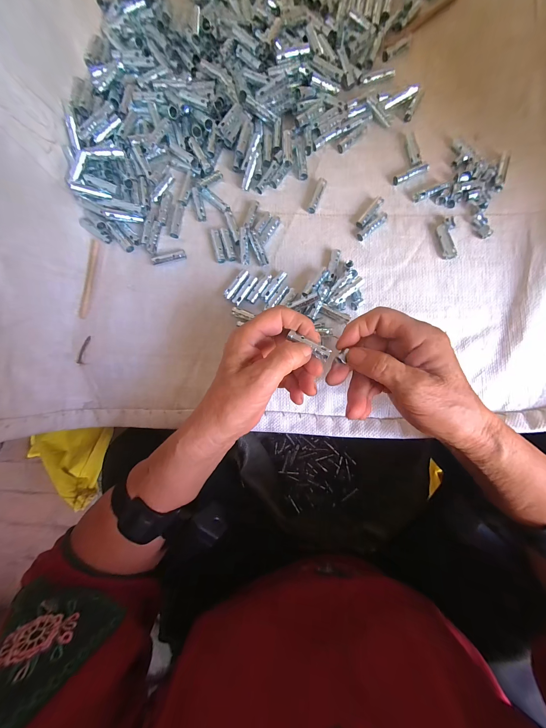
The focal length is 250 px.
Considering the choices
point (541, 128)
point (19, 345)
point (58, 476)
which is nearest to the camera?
point (19, 345)

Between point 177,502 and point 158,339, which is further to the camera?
point 158,339

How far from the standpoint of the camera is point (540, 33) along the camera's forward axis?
0.994ft

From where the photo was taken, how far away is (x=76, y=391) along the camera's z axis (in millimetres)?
301

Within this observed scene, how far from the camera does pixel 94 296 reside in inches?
12.02

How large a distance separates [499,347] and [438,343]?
0.15 m

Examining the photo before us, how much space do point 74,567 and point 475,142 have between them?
61.4 centimetres

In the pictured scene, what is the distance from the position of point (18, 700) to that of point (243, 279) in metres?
0.36

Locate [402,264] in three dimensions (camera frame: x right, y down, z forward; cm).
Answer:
(14.8, -11.4, 29.0)

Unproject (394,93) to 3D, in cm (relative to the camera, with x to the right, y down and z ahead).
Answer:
(14.6, -32.5, 30.6)

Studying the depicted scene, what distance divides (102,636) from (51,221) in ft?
1.29

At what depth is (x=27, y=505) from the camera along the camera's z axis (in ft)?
3.62

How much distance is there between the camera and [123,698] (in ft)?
0.65

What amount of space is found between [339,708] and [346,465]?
1.199 feet

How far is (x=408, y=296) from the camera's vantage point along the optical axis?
11.26 inches

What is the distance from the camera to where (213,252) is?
0.30 meters

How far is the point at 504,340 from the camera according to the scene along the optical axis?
273mm

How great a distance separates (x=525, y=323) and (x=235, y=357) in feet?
1.00

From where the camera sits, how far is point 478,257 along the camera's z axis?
288 mm

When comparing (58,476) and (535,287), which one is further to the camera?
(58,476)

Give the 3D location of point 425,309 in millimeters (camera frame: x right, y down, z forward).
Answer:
(170, -61, 284)

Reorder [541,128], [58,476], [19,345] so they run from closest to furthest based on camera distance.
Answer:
[19,345]
[541,128]
[58,476]

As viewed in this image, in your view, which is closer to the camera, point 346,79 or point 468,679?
point 468,679
